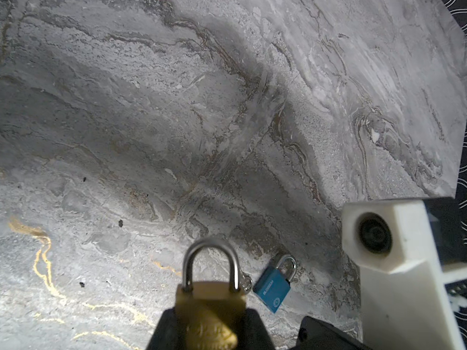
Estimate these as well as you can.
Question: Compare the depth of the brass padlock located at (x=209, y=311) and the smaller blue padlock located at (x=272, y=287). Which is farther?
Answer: The smaller blue padlock.

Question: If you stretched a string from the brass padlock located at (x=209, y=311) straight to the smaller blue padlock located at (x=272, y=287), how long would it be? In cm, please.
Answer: ~21.8 centimetres.

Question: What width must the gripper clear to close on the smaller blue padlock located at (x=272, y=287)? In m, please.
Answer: ~0.037 metres.

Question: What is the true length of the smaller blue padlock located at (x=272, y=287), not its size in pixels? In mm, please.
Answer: ~64 millimetres.

